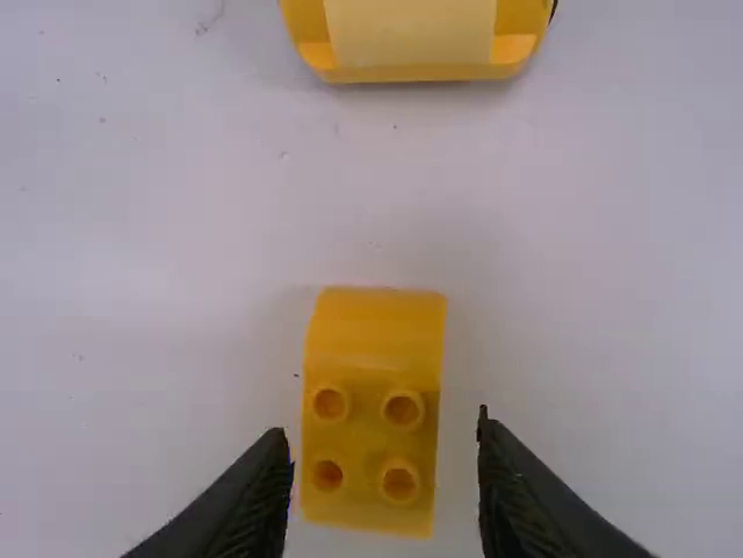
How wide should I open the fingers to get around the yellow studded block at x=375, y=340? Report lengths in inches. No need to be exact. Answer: Roughly 1 in.
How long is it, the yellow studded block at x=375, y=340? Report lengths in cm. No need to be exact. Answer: Roughly 5 cm.
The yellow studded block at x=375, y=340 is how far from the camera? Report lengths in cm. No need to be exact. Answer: Roughly 10 cm.
